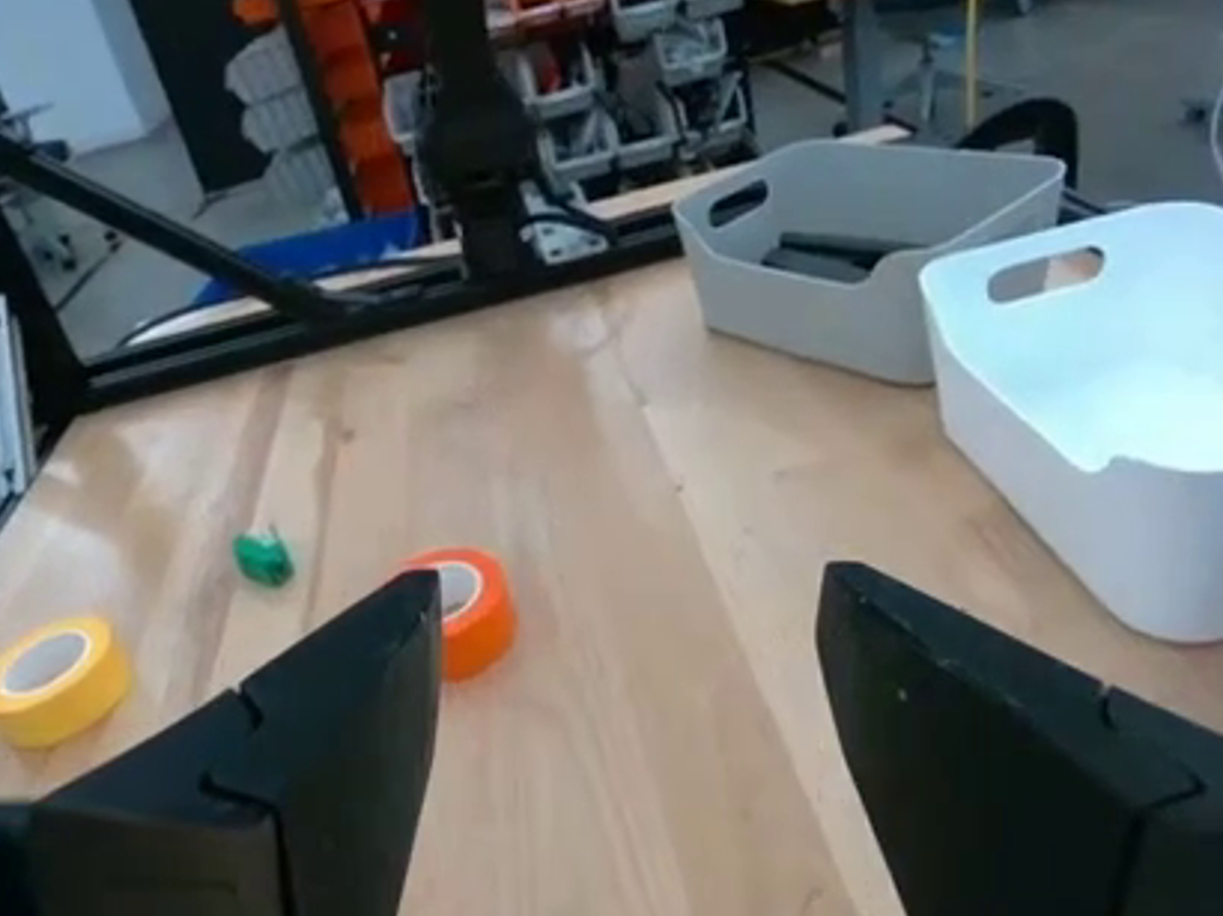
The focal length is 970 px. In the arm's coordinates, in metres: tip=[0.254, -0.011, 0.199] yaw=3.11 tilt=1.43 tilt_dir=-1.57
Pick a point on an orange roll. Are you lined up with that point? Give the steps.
Orange roll: at (475, 595)
Going straight down, the gripper lands: below the image
Error right in the image ≈ -0.081 m
Error up in the image ≈ 0.243 m
Image right, in the arm's axes = (cos(yaw), sin(yaw)) = (cos(3.11), sin(3.11)) = (-1.000, 0.032)
Image up, in the arm's axes = (-sin(yaw), cos(yaw)) = (-0.032, -1.000)
Move = error right · image right + error up · image up = -0.081 · (-1.000, 0.032) + 0.243 · (-0.032, -1.000) = (0.073, -0.246) m
New position = tip + move = (0.254, -0.011) + (0.073, -0.246) = (0.327, -0.257) m
Distance to move = √(0.073² + (-0.246)²) = 0.257 m
Lined up (within 0.02 m)? 0.257 ≥ 0.02, so no
